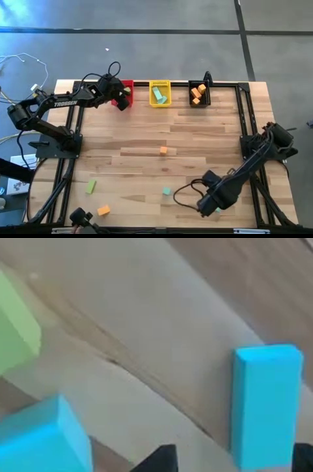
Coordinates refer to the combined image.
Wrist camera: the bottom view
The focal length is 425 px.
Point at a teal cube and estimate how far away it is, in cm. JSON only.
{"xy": [41, 450], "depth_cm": 16.4}
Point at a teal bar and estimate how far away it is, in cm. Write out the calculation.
Position in the image: (266, 406)
Endpoints: (263, 468), (268, 345)
Size in the image = sqrt((268 - 263)^2 + (468 - 345)^2) = 123 px
Real size ≈ 6.3 cm
Depth = focal length * real size / size in the image = 425 * 6.3 / 123 = 21.8 cm
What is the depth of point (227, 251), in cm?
18.1
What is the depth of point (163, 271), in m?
0.18
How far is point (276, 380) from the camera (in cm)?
19.5
